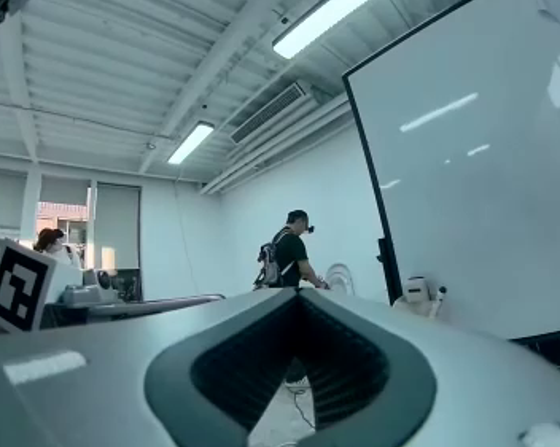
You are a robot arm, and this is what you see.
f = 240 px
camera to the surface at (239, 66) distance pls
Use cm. roughly 195.6 centimetres
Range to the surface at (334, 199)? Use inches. roughly 113.2 inches
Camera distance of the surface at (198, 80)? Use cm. roughly 187.3 centimetres
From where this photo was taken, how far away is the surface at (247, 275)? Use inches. roughly 169.8 inches
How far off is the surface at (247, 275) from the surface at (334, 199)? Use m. roughly 2.262 metres
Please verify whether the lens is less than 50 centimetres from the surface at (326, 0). no
